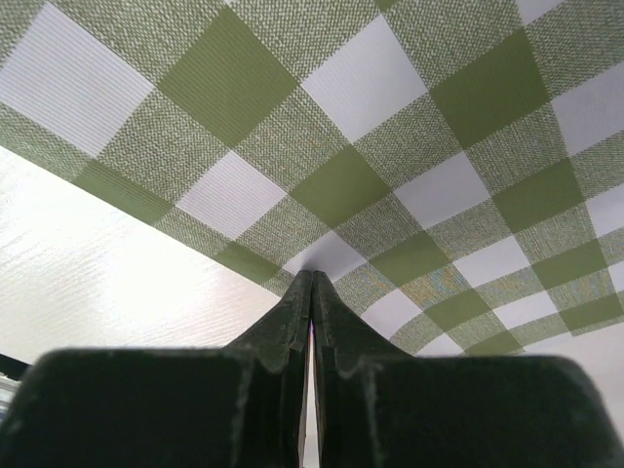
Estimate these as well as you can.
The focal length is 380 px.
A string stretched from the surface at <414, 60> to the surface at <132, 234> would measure four inches.
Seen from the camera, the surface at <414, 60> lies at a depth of four inches.
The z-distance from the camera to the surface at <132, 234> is five inches.
